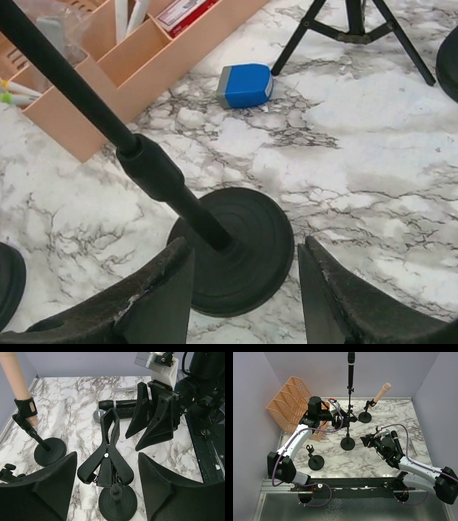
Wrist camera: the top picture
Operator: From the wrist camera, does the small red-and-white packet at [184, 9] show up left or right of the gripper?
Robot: left
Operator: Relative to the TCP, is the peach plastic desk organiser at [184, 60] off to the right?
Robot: No.
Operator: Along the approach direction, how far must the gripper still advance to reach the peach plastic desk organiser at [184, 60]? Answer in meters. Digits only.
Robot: 0.331
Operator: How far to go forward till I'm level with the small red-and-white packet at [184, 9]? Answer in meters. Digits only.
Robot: 0.377
